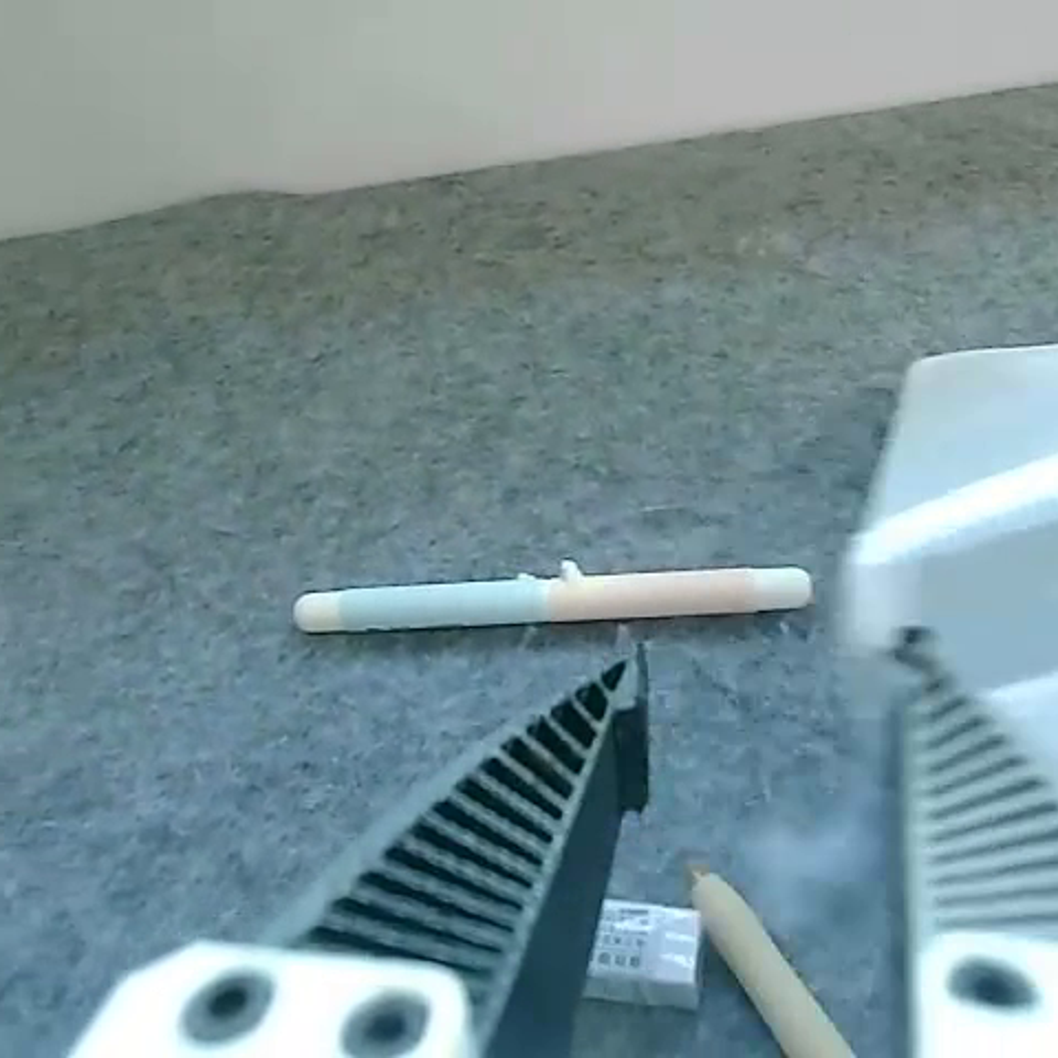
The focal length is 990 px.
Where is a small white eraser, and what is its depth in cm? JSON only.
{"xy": [642, 946], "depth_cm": 20.1}
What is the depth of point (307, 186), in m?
0.449
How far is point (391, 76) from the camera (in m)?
0.422
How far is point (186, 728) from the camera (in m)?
0.261
